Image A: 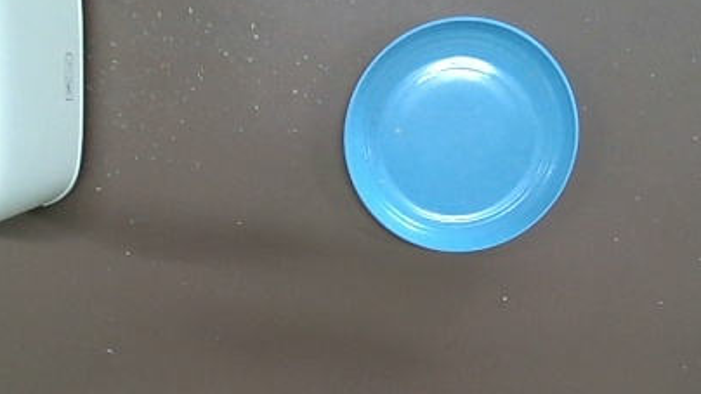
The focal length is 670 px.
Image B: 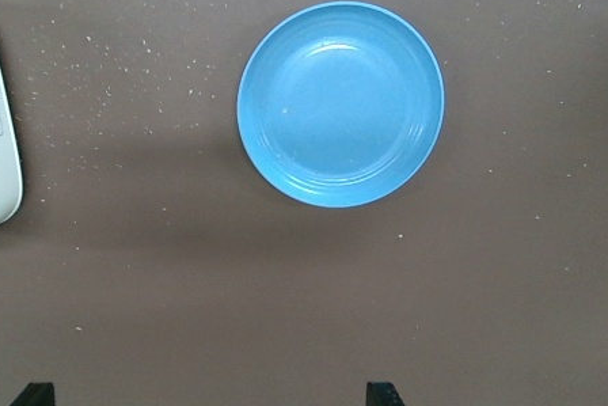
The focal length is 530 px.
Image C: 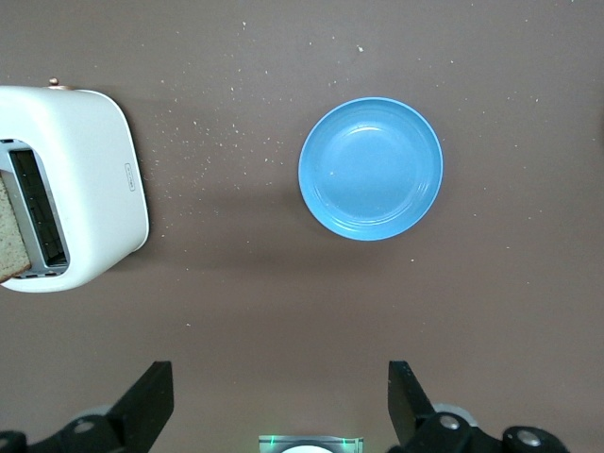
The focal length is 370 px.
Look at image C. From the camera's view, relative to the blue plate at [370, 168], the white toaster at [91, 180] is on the left.
